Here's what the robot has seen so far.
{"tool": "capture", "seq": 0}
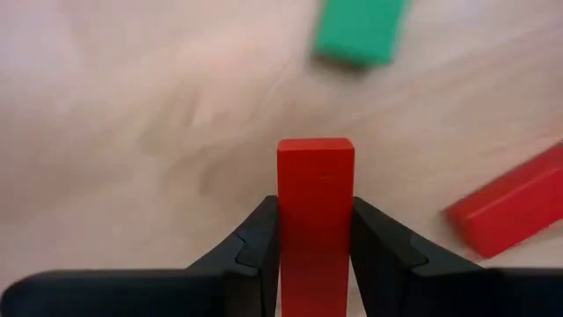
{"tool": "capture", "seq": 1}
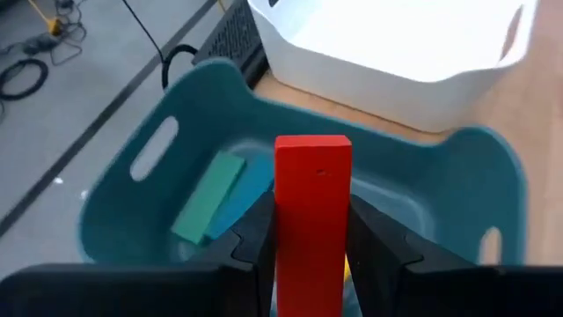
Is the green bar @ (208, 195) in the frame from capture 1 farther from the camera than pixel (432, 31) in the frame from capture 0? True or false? true
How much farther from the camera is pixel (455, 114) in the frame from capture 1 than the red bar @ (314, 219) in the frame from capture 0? 12.6 cm
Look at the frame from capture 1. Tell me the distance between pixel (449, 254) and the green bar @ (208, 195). 18.0 cm
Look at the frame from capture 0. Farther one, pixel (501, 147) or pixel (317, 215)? pixel (501, 147)
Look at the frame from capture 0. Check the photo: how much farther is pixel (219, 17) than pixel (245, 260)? 6.1 cm
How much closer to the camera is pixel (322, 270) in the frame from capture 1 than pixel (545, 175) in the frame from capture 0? 2.3 cm
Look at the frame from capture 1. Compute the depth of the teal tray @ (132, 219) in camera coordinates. 17.6 cm
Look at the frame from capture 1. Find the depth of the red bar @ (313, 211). 9.4 cm
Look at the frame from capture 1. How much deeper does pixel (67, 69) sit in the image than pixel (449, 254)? 160.8 cm
